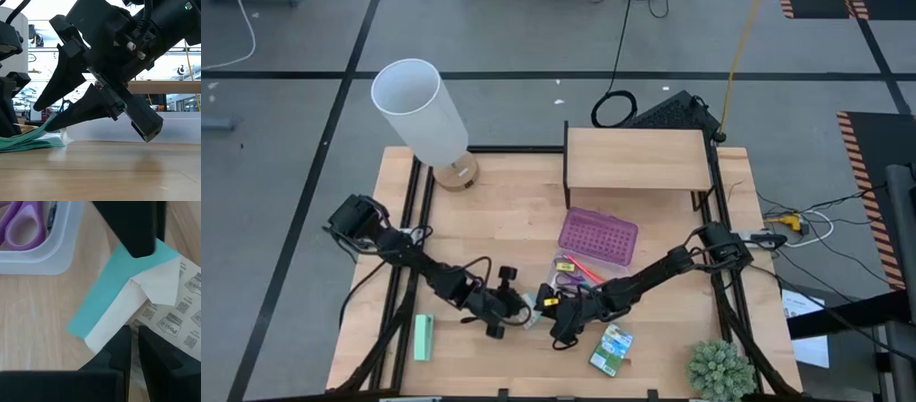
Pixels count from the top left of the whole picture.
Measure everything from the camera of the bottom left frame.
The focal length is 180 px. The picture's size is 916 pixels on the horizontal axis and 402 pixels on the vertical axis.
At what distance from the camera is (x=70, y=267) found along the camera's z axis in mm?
128

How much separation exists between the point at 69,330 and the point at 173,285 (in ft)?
0.22

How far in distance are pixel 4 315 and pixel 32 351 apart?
3.6cm

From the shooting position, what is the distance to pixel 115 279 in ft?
0.37

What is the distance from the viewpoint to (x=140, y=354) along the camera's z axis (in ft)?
0.32

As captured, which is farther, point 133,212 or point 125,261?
point 125,261

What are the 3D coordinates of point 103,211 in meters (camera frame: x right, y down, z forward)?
(0.001, -0.038, 0.076)

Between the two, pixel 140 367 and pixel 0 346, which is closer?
pixel 140 367

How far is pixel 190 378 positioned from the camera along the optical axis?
0.04 meters

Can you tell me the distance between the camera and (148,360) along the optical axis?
8.0 cm

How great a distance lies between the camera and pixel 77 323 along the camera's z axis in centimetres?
11.3

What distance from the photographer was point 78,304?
0.387 ft

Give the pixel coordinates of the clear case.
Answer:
[23,259]

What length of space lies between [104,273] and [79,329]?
0.125 ft

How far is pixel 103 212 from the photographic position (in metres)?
0.08

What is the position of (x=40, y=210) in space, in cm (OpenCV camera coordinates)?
(-4.6, -7.1, 14.6)

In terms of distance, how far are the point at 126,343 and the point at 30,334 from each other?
71mm

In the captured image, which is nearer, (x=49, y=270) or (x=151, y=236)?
(x=151, y=236)
